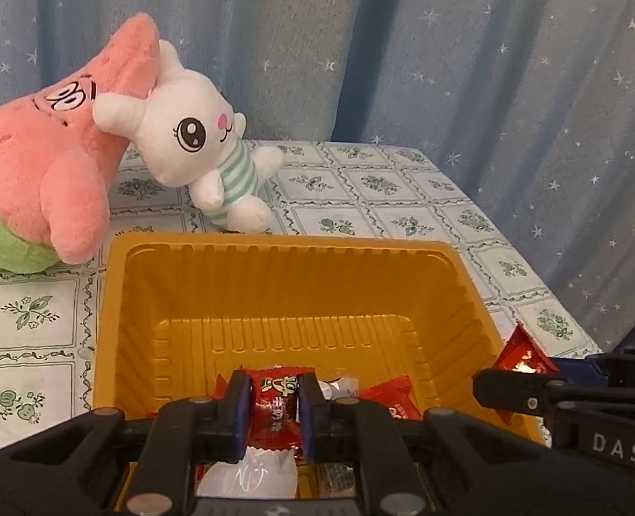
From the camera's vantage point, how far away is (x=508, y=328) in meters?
0.398

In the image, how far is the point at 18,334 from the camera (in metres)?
0.265

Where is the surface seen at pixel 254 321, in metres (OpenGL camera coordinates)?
(-0.048, -0.049, -0.329)

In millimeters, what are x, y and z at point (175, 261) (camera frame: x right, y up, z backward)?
(-97, -2, -285)

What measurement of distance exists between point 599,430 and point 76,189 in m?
0.318

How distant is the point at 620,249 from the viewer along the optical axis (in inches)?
37.68

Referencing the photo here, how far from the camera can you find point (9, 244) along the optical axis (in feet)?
0.857

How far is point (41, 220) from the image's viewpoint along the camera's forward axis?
0.856 ft

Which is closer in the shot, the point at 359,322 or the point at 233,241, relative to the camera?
the point at 233,241

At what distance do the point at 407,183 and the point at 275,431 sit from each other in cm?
48.8

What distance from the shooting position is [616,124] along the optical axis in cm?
64.1

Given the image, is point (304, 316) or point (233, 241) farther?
point (304, 316)

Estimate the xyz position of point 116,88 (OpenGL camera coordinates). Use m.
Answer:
(-0.159, 0.140, -0.304)

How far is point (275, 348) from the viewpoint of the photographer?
0.316 meters

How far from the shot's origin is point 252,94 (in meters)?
0.581

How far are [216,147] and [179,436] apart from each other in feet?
1.010

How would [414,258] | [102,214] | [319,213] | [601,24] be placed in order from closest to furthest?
[102,214] < [414,258] < [319,213] < [601,24]

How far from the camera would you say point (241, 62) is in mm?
575

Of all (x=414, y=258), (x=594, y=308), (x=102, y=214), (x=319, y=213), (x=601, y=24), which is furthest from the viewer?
(x=594, y=308)

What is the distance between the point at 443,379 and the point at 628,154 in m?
0.855

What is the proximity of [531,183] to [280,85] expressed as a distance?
530 mm

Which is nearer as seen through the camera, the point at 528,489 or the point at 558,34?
the point at 528,489

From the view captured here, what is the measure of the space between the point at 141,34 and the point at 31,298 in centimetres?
23.6
